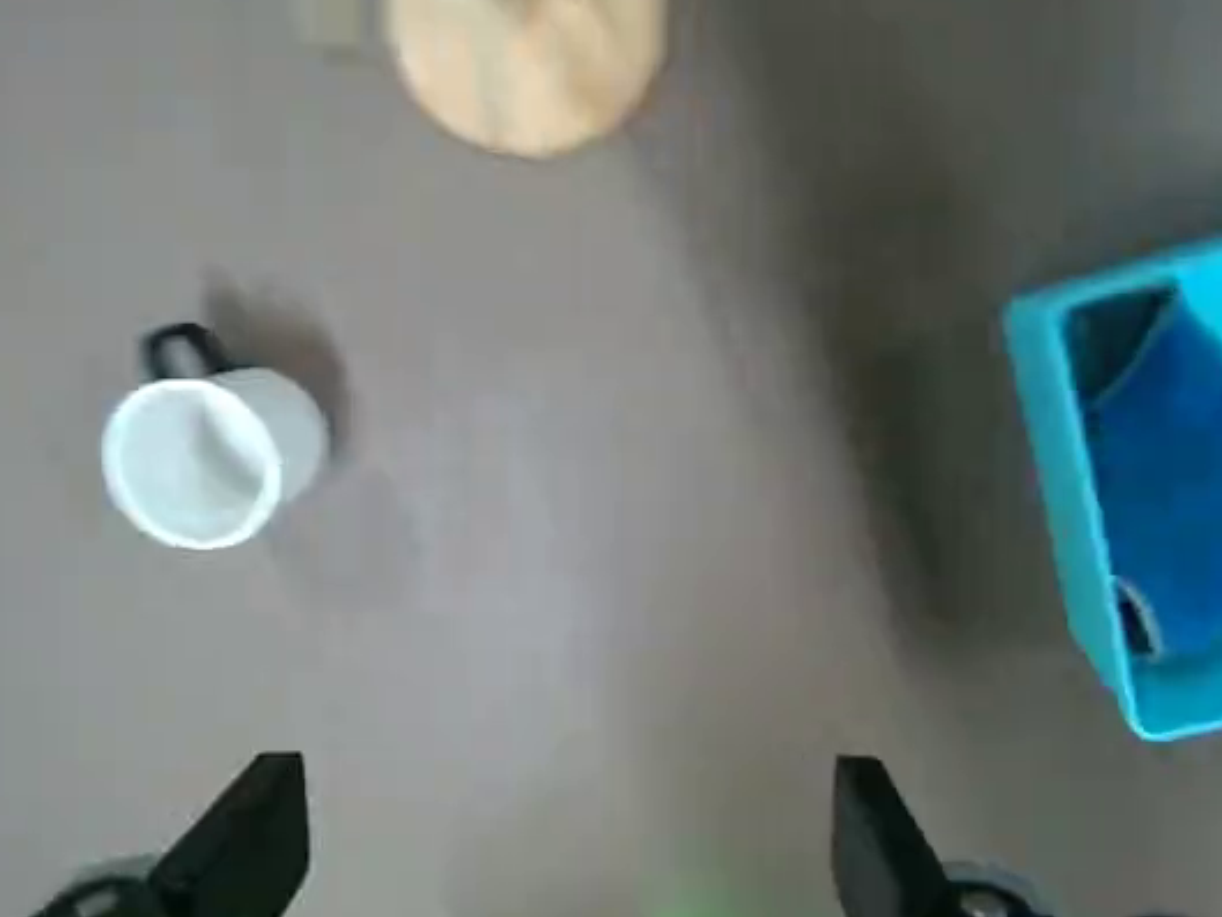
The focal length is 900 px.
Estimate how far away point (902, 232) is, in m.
0.501
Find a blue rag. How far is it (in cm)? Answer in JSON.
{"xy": [1170, 440], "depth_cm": 47.7}
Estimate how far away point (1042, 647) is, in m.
0.555
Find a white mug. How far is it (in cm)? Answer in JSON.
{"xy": [211, 446], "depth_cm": 56.7}
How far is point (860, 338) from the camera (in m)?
0.517
